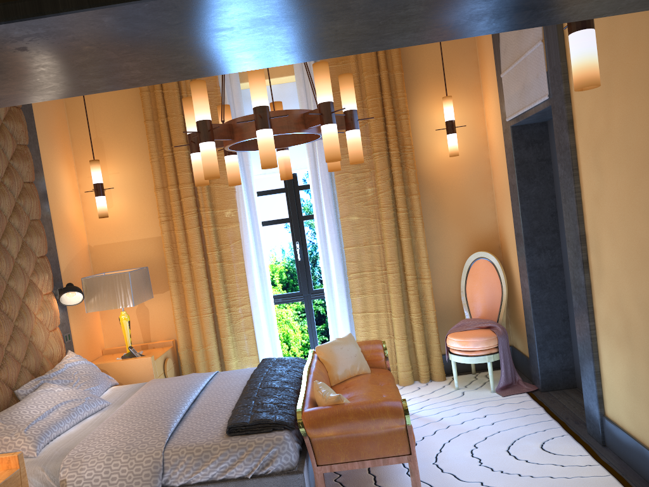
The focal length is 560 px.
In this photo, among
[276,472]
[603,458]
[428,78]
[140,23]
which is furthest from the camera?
[428,78]

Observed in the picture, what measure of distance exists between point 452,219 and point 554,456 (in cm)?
244

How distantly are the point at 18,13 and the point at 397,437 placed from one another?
8.85 ft

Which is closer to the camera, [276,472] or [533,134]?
[276,472]

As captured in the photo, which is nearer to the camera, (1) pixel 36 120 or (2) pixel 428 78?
(1) pixel 36 120

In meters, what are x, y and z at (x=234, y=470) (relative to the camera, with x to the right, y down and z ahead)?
(-0.48, 1.14, 2.98)

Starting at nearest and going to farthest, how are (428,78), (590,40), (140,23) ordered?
1. (140,23)
2. (590,40)
3. (428,78)

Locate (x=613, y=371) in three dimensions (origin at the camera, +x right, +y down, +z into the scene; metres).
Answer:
(1.70, 0.68, 3.30)

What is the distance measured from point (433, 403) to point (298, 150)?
268 cm

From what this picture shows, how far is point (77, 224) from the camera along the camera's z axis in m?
5.25

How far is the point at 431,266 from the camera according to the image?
5.34 meters

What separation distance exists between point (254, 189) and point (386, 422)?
9.35 ft

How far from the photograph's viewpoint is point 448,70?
5.21 m

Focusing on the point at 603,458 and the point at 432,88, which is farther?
the point at 432,88

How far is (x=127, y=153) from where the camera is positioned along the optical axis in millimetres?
5343

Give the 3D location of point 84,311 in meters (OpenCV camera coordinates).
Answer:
(-2.20, 0.52, 5.16)

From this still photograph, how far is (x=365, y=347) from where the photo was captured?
4510 mm

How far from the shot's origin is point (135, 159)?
17.5 ft

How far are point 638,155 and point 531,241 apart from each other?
183 cm

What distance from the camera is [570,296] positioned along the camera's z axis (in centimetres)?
445

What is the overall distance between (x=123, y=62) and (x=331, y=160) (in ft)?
5.64

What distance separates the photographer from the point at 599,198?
317cm

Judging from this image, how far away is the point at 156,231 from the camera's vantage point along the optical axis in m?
5.39
